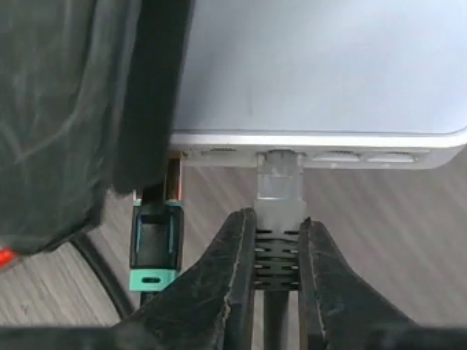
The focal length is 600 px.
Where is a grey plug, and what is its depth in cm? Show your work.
Position in the image: (282, 192)
Edges: (280, 151), (280, 235)
Size in the image = 235 − 151 = 84 px
Actual size ≈ 2.0 cm
Distance from the camera = focal length × actual size ÷ size in the image = 600 × 2.0 ÷ 84 = 14.3 cm
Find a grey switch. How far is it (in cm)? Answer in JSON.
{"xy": [338, 25], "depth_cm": 14.8}
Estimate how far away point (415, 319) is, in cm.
26.2
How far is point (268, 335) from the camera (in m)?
0.129
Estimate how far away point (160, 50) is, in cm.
9.0
